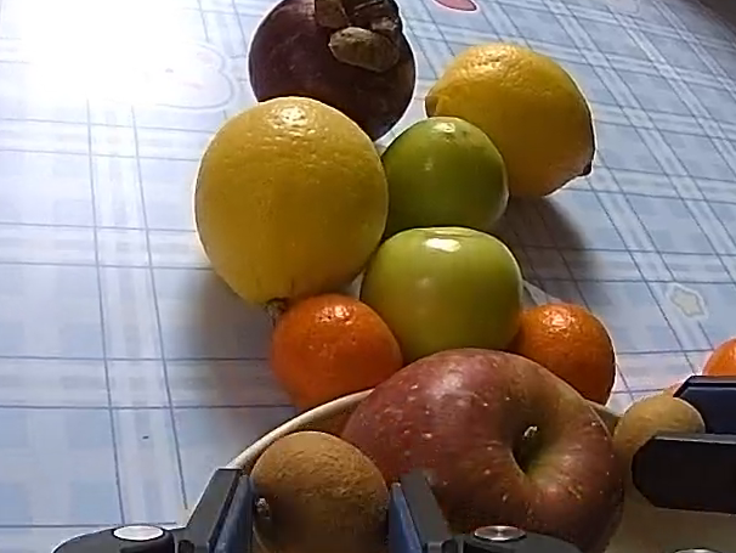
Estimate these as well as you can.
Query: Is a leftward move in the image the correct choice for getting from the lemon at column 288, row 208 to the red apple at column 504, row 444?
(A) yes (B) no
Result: (B)
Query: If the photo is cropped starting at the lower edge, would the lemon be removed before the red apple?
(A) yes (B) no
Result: (B)
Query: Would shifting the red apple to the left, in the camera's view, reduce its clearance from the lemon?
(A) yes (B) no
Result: (A)
